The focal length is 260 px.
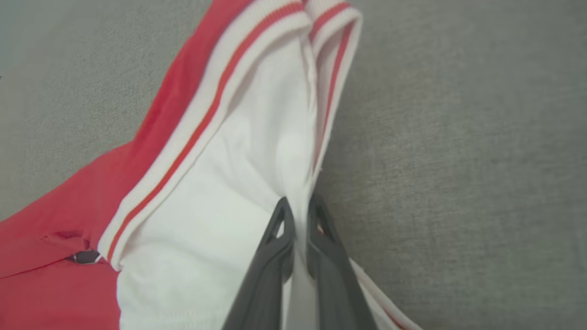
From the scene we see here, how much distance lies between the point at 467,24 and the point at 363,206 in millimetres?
92

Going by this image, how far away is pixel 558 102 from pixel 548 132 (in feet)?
0.040

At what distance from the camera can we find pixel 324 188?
4.97 inches

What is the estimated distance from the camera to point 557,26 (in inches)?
3.91

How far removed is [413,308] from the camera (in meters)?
0.104

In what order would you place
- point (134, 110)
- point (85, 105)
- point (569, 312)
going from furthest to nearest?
point (85, 105) > point (134, 110) > point (569, 312)

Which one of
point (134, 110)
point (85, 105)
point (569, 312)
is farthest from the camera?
point (85, 105)

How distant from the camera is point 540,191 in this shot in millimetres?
93

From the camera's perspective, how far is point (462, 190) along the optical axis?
0.103m

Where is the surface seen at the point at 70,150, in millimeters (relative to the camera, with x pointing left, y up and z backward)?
(206, 13, -238)

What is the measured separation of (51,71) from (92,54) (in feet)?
0.348

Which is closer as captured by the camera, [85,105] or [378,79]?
[378,79]

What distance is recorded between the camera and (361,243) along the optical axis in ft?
0.380

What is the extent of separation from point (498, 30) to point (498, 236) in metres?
0.085

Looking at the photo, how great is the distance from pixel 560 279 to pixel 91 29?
1.372ft

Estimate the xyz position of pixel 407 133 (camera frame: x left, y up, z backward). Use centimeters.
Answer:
(-5.0, 1.4, -11.5)

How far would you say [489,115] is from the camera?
10.4 centimetres

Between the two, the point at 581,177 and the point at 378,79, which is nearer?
the point at 581,177

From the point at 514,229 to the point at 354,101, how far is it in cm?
8.5

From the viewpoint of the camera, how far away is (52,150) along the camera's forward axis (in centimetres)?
25.9

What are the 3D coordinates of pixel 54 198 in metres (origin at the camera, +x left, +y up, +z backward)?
(0.196, -0.028, -0.208)

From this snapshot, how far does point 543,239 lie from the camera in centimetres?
9.0

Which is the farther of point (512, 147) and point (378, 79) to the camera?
point (378, 79)
